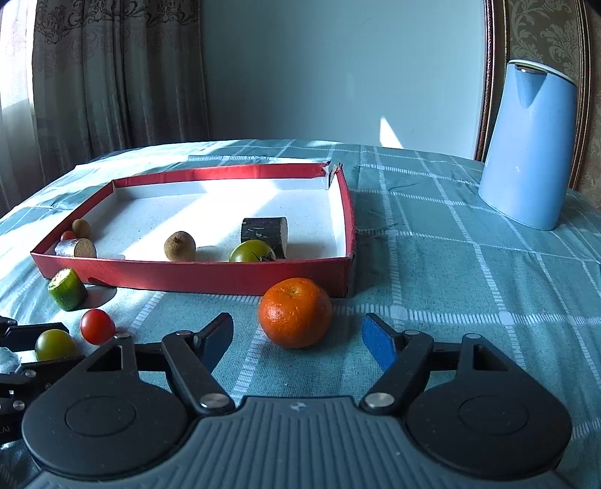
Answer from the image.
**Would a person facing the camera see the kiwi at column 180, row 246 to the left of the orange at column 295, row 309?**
No.

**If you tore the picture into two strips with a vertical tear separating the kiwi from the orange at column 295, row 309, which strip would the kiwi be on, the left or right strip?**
Left.

